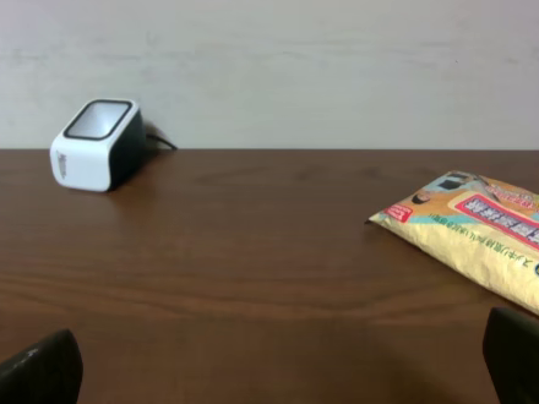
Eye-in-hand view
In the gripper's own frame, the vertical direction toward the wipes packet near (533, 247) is down.
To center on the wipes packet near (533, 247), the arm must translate right.
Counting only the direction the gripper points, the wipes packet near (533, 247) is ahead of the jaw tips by 8.4 inches.
